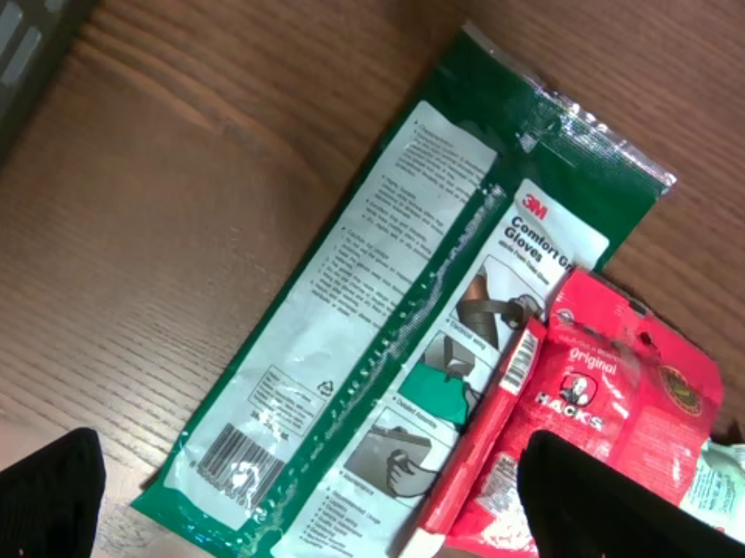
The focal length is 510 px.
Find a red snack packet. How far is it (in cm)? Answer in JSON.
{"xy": [623, 388], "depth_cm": 24.8}
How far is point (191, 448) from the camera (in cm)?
26.0
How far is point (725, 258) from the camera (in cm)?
29.2
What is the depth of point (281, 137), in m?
0.270
